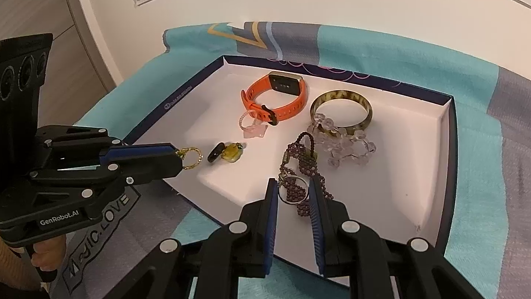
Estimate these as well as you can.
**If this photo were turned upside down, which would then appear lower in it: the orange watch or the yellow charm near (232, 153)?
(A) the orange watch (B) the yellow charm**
A

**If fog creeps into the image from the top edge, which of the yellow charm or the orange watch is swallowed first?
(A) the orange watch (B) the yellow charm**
A

